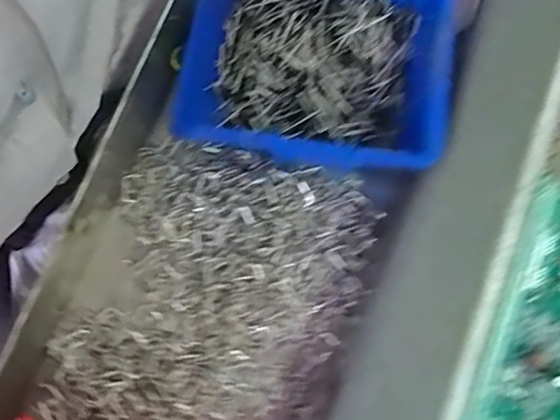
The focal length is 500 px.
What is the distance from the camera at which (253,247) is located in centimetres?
27.2

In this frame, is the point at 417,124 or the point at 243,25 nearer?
the point at 417,124

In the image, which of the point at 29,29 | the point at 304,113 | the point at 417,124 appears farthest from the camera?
the point at 304,113

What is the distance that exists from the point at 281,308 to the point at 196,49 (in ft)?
0.490

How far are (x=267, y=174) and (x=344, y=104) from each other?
2.23 inches

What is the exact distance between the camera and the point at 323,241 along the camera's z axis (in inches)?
10.88

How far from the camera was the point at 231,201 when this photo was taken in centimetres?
27.2

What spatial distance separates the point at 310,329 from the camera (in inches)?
10.80

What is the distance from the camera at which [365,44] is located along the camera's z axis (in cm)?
27.5

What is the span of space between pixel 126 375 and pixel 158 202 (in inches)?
3.73

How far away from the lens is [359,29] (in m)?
0.273

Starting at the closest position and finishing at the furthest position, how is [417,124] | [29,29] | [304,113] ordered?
[29,29] < [417,124] < [304,113]

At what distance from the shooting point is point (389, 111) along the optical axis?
0.892 feet

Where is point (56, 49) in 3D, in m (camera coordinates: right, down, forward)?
(-0.103, -0.074, 0.218)

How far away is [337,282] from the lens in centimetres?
27.5

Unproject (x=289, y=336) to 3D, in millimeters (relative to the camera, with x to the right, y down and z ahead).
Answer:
(4, 68, 274)

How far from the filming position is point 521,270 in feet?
0.772

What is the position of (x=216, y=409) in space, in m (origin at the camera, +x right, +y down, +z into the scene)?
(-0.034, 0.105, 0.267)

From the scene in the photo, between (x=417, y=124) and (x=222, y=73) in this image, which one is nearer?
(x=417, y=124)

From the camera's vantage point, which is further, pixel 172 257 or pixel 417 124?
pixel 172 257

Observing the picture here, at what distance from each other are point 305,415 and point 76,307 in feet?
0.455

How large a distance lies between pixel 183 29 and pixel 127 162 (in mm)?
85

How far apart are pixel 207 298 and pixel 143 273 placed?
4.1cm
